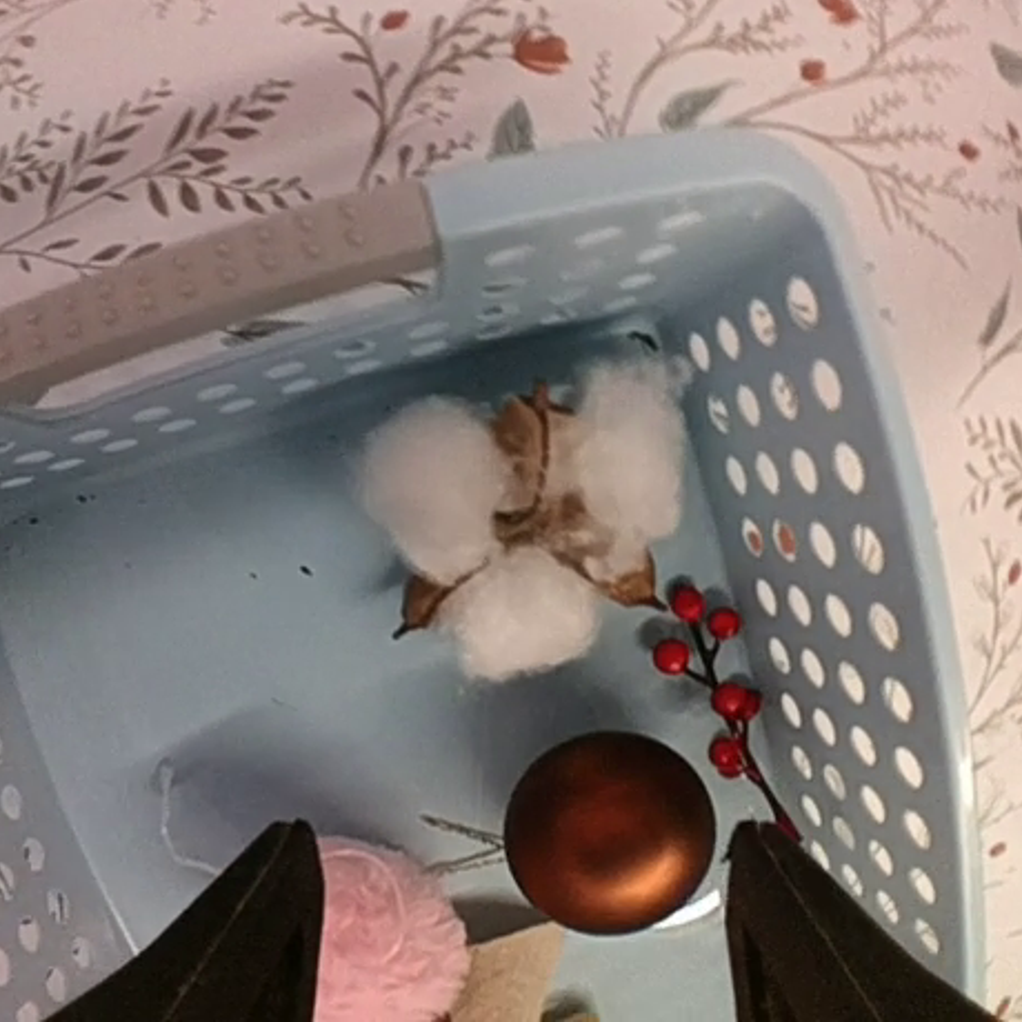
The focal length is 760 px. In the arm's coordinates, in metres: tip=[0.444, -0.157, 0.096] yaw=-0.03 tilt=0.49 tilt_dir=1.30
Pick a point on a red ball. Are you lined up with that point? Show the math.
Red ball: pixel (669, 656)
Where the gripper would land: (479, 696)
Offset right in the picture ≈ 0.047 m
Offset up in the picture ≈ 0.009 m
Picture right, in the arm's axes = (cos(yaw), sin(yaw)) = (cos(-0.03), sin(-0.03)) = (1.000, -0.030)
Picture up, in the arm's axes = (-sin(yaw), cos(yaw)) = (0.030, 1.000)
Move = offset right × picture right + offset up × picture up = 0.047 × (1.000, -0.030) + 0.009 × (0.030, 1.000) = (0.047, 0.008) m
Target = tip + move = (0.444, -0.157) + (0.047, 0.008) = (0.491, -0.149) m
Length of the move = √(0.047² + 0.008²) = 0.048 m
Lined up (within 0.02 m)? 0.048 ≥ 0.02, so no
